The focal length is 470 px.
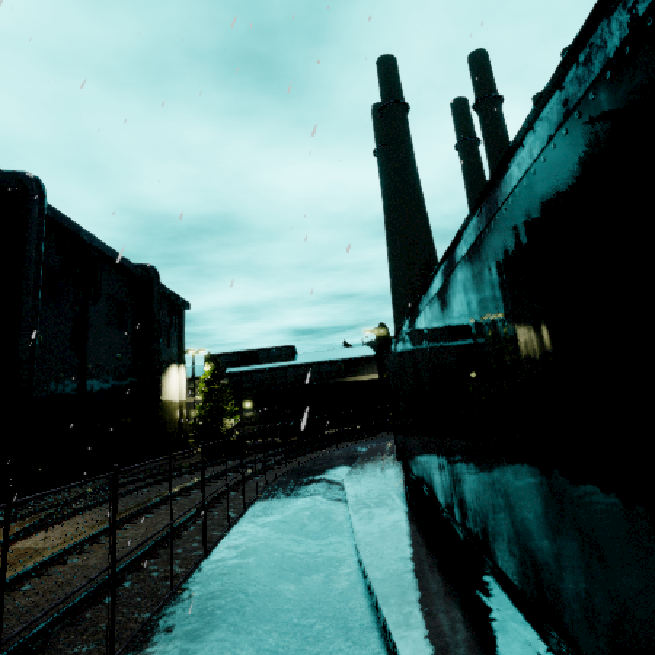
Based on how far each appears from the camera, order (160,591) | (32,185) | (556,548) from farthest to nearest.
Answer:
(32,185) → (160,591) → (556,548)

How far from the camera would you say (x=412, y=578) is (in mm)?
6966

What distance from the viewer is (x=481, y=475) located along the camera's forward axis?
4163 mm

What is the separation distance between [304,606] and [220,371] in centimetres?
4517

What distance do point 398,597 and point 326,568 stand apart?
337 cm

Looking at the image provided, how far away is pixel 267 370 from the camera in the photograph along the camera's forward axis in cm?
5529

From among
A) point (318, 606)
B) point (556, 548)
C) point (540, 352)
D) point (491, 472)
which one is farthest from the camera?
point (318, 606)

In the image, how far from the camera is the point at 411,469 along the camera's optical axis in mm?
9882

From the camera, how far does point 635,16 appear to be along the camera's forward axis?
51.3 inches

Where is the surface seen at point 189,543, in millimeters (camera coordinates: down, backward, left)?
(4607, -11012, 2922)

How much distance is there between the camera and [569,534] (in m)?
2.47

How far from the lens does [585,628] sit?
2.46 meters

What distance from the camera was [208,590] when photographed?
8.32 metres

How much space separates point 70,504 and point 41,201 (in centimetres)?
1562

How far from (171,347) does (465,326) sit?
49245 millimetres

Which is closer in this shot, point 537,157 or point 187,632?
point 537,157

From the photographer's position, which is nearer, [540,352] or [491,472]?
[540,352]

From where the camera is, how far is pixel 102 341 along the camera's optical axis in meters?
35.4

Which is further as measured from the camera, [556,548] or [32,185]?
[32,185]

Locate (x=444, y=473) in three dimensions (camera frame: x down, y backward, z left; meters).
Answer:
(1.81, -5.99, -1.49)

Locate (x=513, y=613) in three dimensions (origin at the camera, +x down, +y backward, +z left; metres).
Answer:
(3.17, -5.47, -2.10)

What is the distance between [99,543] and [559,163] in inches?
525

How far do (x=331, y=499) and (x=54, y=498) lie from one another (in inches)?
559
